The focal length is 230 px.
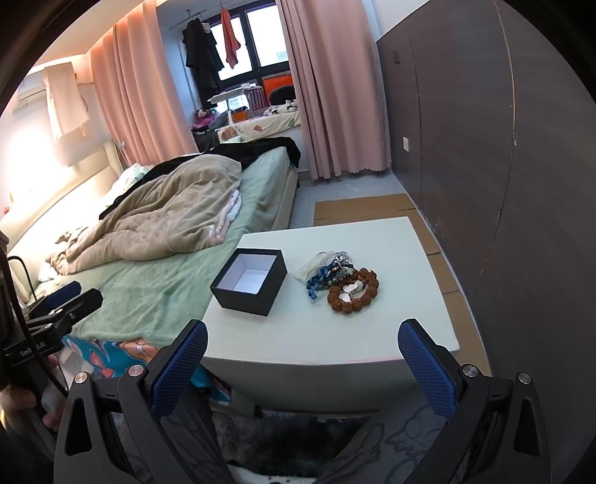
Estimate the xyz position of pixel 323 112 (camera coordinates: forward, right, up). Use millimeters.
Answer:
(1522, 167, 1107)

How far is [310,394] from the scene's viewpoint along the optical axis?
41.7 cm

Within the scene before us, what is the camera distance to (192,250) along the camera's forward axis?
2.028 ft

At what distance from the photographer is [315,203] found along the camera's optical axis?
165.7 centimetres

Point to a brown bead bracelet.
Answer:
(353, 291)

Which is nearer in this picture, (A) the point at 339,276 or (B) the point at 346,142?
(A) the point at 339,276

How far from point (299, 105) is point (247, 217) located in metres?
1.254

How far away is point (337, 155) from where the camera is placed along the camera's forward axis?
5.713 ft

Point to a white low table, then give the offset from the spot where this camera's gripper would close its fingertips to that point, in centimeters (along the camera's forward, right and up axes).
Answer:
(335,335), offset (20.9, 5.2, -8.7)

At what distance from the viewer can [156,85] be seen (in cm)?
133.5

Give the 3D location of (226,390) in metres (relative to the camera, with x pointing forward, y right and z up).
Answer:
(0.446, -0.174, -0.312)

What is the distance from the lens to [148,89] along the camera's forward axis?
53.64 inches

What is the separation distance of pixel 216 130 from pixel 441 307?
2.192 meters

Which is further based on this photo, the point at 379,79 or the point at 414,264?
the point at 379,79

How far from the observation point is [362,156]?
5.747 feet

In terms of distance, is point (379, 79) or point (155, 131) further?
point (155, 131)

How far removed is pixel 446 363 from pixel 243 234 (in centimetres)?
66.6

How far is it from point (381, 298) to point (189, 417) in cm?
42.4

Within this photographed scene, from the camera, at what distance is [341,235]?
0.539 m

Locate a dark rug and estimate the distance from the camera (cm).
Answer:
(298, 439), 53.4 cm
